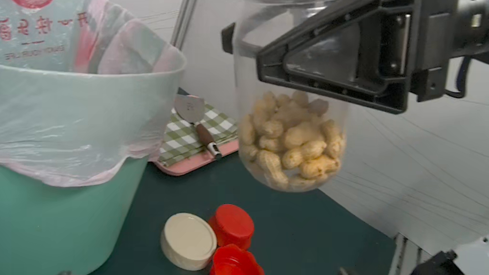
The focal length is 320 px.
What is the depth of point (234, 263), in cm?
45.0
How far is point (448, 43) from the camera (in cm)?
15.2
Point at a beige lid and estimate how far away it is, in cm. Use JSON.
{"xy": [189, 237], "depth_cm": 45.4}
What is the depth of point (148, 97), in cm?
26.1
